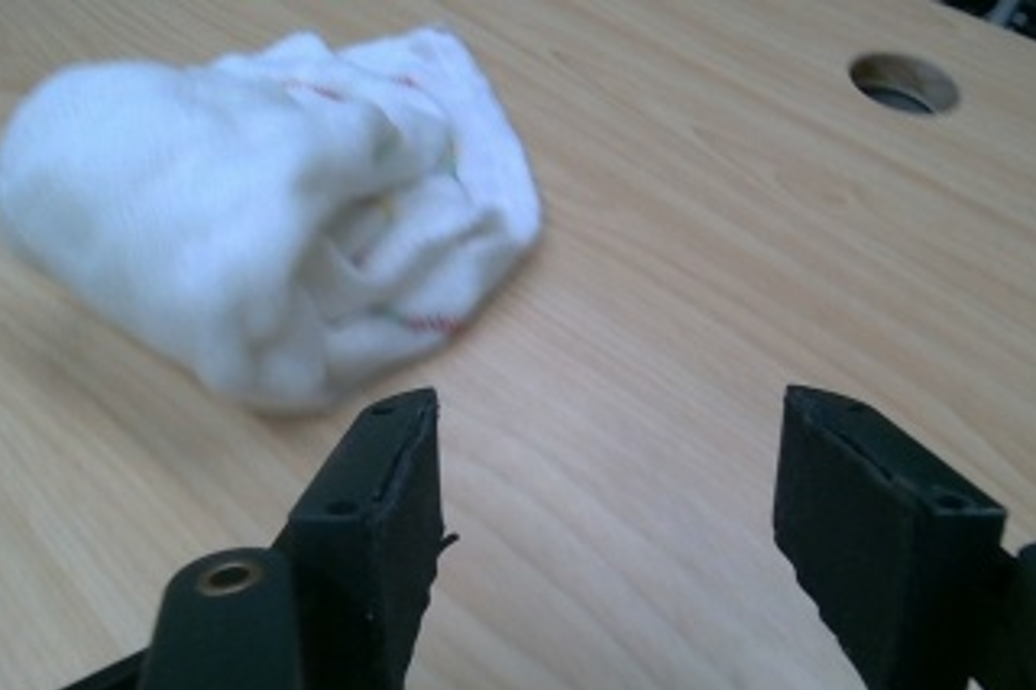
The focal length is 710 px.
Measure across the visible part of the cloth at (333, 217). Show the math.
Physical span ≈ 14.7 cm
Edges: (28, 262), (534, 189)
Span in the image = √((534 - 28)² + (262 - 189)²) = 511 px
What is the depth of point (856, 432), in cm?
8.4
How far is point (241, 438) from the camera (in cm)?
18.8
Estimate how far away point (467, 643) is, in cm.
16.2
